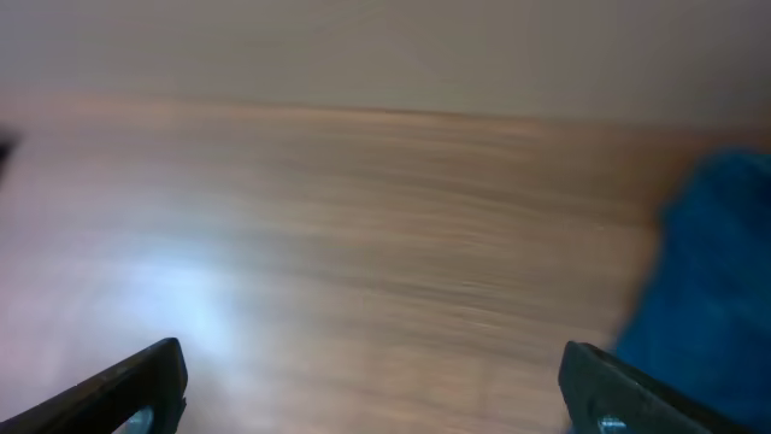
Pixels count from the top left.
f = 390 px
fingertips to the blue garment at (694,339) along approach axis - 199 millimeters
the blue garment left/right of gripper - right
